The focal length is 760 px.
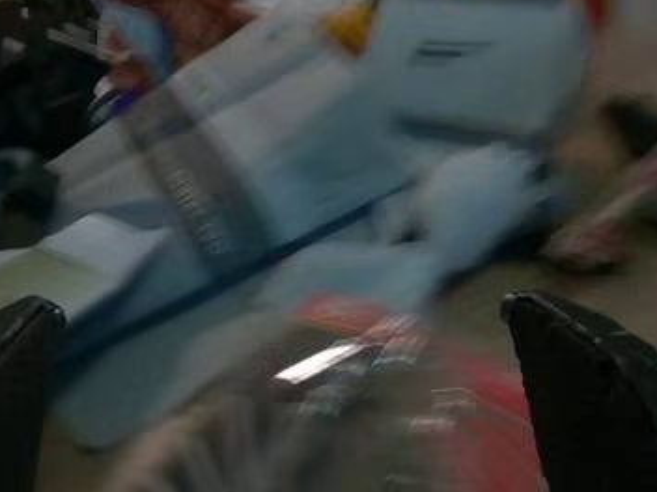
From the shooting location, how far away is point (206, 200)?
0.358 m

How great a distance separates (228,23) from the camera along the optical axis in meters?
0.485

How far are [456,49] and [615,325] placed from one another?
35.8 cm

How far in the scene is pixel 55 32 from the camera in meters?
0.483

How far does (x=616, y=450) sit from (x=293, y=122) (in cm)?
31.2

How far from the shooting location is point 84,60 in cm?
48.5

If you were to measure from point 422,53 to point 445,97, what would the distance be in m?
0.032

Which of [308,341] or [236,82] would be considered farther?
[236,82]

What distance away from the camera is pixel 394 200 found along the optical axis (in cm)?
36.7

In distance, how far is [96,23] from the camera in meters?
0.476

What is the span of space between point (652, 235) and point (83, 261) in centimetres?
26.7

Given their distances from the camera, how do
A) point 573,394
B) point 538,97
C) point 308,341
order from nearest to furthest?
point 573,394 < point 308,341 < point 538,97

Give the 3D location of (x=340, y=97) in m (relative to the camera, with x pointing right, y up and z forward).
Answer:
(0.005, 0.076, 0.388)

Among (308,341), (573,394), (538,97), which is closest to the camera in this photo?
(573,394)

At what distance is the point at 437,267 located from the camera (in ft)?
1.157

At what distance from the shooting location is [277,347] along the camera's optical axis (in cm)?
27.9

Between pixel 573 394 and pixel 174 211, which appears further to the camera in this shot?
pixel 174 211

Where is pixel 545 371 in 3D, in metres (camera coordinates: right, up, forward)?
(0.028, -0.016, 0.103)

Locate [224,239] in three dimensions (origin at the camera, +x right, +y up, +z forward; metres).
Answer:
(-0.049, 0.003, 0.354)

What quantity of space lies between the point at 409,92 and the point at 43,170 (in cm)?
20.8

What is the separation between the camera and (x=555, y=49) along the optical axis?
16.31 inches

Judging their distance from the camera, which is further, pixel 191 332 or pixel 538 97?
pixel 538 97

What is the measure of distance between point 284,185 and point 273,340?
10.5cm
